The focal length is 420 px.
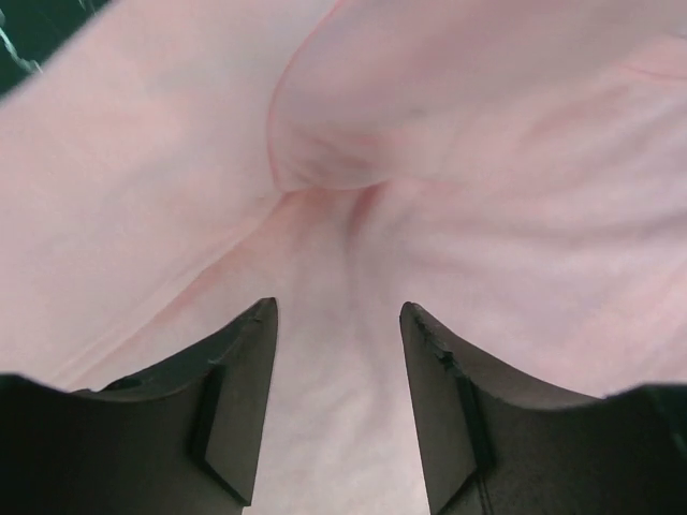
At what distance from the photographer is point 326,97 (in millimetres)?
173

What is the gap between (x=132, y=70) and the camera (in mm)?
177

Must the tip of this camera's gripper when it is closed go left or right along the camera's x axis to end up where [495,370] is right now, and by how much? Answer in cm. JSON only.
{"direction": "right", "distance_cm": 3.3}

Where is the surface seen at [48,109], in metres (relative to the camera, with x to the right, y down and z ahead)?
(-0.129, -0.066, 0.180)

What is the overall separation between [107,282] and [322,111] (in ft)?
0.414

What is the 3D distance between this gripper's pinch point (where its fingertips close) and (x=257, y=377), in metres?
0.041

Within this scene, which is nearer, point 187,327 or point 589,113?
point 589,113

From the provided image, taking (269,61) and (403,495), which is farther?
(403,495)

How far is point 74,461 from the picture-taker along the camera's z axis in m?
0.044

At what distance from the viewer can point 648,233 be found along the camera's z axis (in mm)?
180

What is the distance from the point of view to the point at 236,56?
175 millimetres

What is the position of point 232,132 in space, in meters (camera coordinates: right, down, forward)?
(-0.048, -0.055, 0.179)

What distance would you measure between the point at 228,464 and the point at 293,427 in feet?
0.388

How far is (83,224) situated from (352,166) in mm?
126

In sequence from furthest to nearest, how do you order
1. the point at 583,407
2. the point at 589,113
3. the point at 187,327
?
the point at 187,327, the point at 589,113, the point at 583,407

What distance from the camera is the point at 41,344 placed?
0.201m

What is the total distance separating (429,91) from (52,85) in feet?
0.531

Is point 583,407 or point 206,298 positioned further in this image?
point 206,298

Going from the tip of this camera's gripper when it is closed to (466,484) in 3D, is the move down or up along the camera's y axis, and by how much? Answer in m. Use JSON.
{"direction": "down", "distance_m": 0.022}

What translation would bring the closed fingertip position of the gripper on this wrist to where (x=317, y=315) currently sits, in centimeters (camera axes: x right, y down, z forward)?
(-1.1, 0.6, 4.4)

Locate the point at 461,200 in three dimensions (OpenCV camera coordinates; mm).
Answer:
(51, -27, 183)

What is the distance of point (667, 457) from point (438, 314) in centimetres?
15.8

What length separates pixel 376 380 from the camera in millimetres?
197

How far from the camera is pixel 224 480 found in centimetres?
8.7

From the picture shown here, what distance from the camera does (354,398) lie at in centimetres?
19.8

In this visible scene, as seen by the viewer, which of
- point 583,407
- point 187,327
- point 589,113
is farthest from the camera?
point 187,327

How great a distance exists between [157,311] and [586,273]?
197 mm
